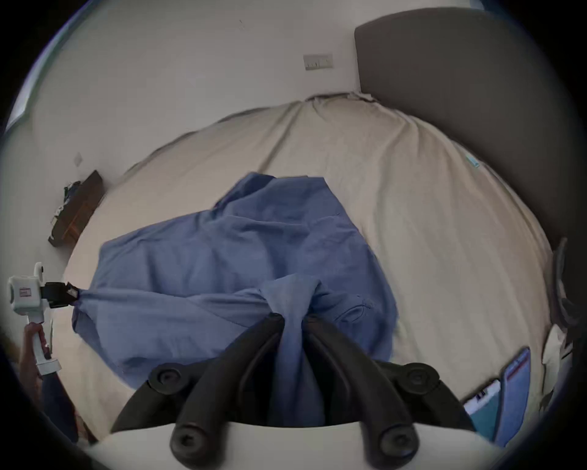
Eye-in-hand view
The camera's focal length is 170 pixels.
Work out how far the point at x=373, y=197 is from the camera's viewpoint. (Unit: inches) Around 9.5in
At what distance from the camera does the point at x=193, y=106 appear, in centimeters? Around 79.0cm
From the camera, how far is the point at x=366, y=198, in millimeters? Around 244mm
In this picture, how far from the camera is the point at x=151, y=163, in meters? Around 0.742m
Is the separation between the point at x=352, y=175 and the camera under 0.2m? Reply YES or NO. NO
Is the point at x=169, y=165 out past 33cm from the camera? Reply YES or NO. YES
